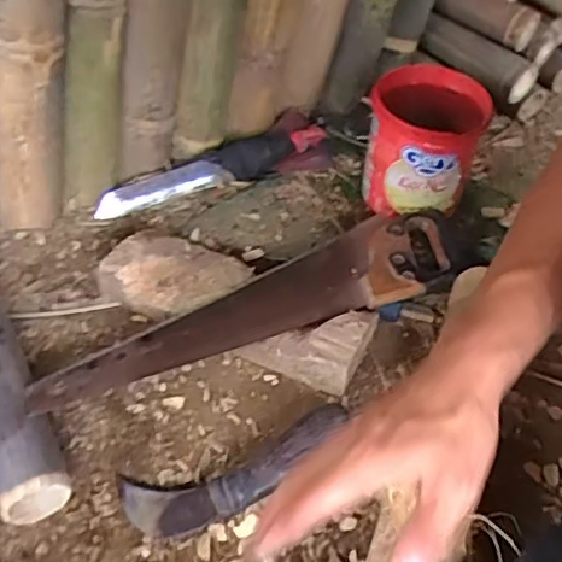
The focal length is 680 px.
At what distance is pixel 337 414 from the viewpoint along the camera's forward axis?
648mm

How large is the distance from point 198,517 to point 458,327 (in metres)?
0.334

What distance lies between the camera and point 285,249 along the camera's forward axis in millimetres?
825

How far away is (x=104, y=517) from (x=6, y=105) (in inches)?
16.31

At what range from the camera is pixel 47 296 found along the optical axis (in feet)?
2.559

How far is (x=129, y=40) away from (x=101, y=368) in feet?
1.185

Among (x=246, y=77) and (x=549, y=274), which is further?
(x=246, y=77)

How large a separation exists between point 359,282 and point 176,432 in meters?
0.250

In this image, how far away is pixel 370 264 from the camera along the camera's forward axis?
77.3 cm

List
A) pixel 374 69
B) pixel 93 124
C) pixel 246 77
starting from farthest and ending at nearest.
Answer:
pixel 374 69, pixel 246 77, pixel 93 124

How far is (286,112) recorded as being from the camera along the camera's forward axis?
993 mm

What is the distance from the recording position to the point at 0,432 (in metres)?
0.620

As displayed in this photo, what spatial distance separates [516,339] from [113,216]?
0.612 m

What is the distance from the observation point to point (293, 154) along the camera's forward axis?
920mm

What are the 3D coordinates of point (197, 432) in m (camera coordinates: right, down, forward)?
(-0.081, 0.148, 0.682)

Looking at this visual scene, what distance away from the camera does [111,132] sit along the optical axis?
0.828 metres

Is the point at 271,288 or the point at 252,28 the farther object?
the point at 252,28

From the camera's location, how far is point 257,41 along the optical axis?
33.80 inches

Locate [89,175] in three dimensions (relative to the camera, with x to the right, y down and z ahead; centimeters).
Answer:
(-23.2, -12.9, 85.0)

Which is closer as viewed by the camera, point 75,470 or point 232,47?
point 75,470

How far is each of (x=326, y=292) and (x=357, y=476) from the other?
392 millimetres

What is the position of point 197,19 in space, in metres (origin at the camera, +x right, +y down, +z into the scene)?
(-0.097, -0.302, 0.792)

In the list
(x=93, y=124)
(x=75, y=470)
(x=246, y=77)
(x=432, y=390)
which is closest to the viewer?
(x=432, y=390)
